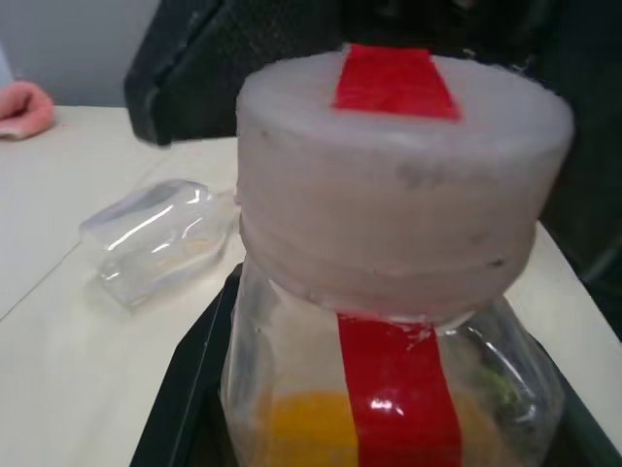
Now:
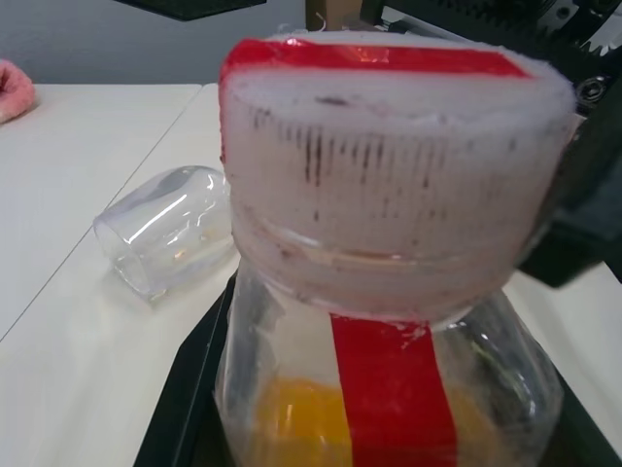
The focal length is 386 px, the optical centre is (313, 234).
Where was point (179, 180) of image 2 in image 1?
[164, 193]
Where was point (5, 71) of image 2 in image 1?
[29, 92]
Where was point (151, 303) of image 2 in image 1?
[130, 308]
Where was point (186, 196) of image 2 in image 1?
[170, 208]
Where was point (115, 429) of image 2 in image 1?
[73, 429]
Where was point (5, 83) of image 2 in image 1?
[28, 103]
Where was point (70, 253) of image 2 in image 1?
[60, 260]
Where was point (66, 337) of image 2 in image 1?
[43, 338]
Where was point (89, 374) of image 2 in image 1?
[58, 374]
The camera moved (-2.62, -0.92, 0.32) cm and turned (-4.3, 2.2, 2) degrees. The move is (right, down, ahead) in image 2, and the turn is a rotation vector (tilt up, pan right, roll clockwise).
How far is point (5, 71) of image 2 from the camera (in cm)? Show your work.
Same point in image 1: (29, 92)
Lens distortion: too large to triangulate
Estimated depth ≈ 55.7 cm
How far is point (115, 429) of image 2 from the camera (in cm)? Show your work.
Same point in image 1: (73, 429)
Lens distortion: small
Corrected for the turn = (73, 429) rotated by (4.3, -2.2, -2) degrees = (67, 406)
Parallax in x = 67 − 115 = -48 px
Pixels from centre = 67 − 313 = -246 px
Depth = (focal length × move right − pixels from centre × move ahead) / parallax = (386 × (-2.62) − (-246) × 0.32) / (-48) = (-1011.32 − (-78.72)) / (-48) = -932.6 / (-48) = 19.4 cm
